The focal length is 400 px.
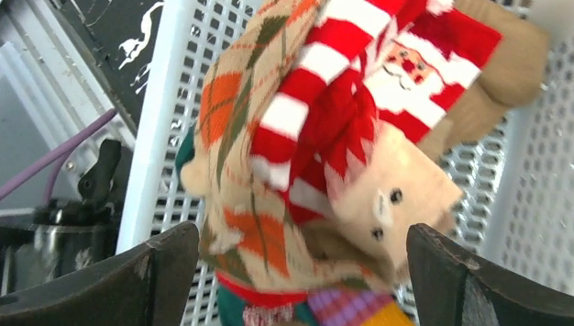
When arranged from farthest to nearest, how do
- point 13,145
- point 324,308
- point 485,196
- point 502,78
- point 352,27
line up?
1. point 13,145
2. point 324,308
3. point 485,196
4. point 502,78
5. point 352,27

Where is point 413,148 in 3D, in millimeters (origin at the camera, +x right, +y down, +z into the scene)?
(77, -9, 235)

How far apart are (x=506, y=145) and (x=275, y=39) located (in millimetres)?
180

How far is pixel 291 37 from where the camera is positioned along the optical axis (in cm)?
17.7

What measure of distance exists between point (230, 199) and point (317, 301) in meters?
0.15

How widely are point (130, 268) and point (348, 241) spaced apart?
149 millimetres

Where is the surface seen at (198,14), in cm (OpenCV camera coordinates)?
(-5.7, -9.7, 27.0)

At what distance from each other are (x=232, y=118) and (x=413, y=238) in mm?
100

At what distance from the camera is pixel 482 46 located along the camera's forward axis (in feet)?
0.77

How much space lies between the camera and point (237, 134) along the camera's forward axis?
17.6 centimetres

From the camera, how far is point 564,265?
0.17 metres

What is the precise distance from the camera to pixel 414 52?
23.2cm

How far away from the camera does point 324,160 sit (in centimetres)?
21.9

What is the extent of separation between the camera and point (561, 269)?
0.17 metres

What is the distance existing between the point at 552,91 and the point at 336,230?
0.15m

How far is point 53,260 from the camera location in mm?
247

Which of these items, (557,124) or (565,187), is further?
(557,124)

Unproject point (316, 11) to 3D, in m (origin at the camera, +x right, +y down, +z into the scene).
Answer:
(0.014, -0.068, 0.181)

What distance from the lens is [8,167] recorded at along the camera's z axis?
0.47 meters

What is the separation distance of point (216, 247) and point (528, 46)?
21.9 centimetres

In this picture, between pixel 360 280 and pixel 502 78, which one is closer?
pixel 360 280

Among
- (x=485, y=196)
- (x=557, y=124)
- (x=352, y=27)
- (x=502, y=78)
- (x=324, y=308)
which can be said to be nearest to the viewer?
(x=352, y=27)

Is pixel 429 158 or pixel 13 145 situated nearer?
pixel 429 158
